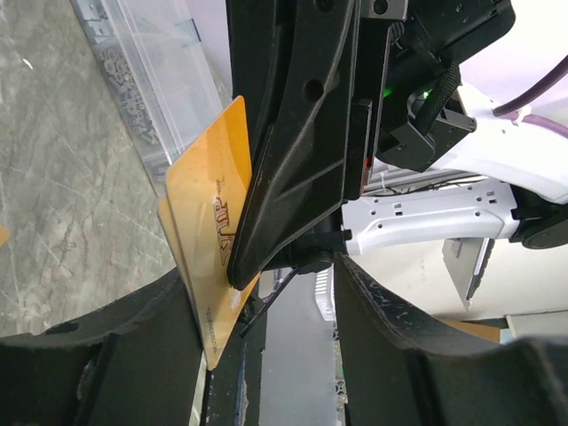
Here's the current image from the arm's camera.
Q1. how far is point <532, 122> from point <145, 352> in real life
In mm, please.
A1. 371 mm.

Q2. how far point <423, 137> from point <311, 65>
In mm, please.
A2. 149 mm.

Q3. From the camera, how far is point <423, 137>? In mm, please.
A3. 269 mm.

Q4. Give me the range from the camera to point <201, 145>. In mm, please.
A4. 109 mm.

